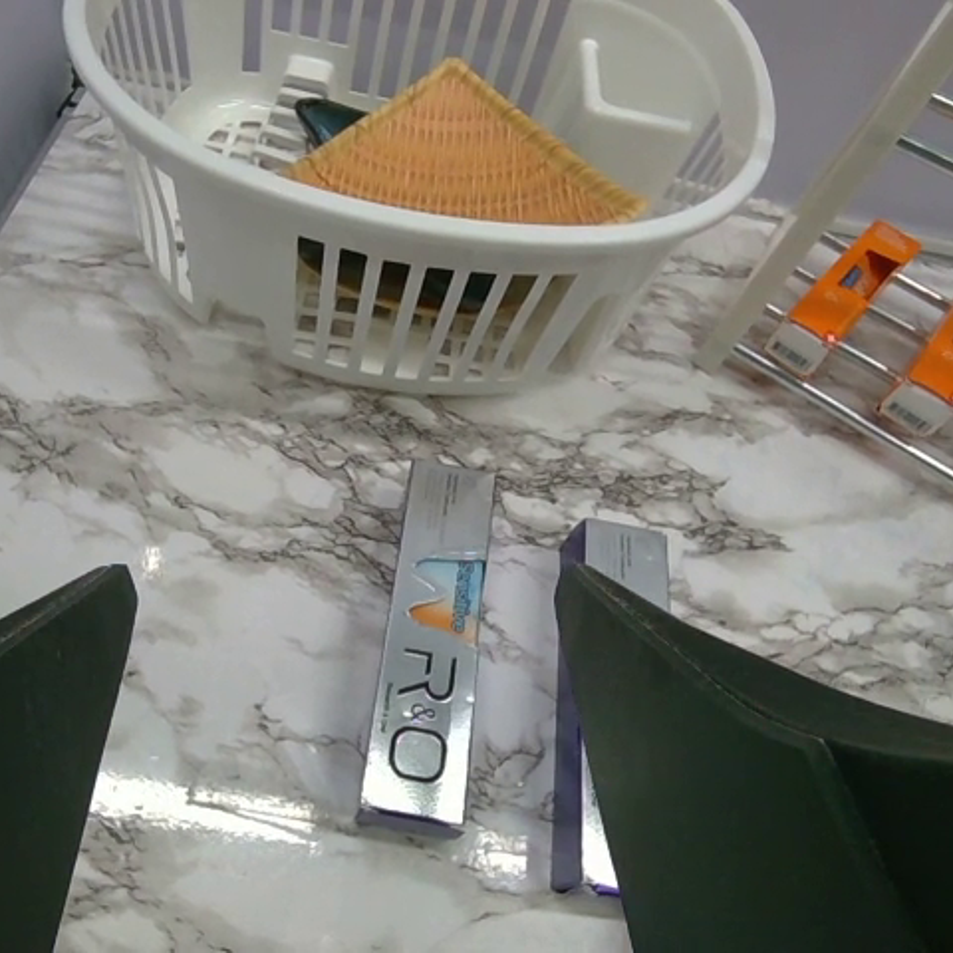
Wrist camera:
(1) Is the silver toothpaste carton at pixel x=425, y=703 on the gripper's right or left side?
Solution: right
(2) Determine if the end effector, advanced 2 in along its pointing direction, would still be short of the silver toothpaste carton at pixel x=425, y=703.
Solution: yes
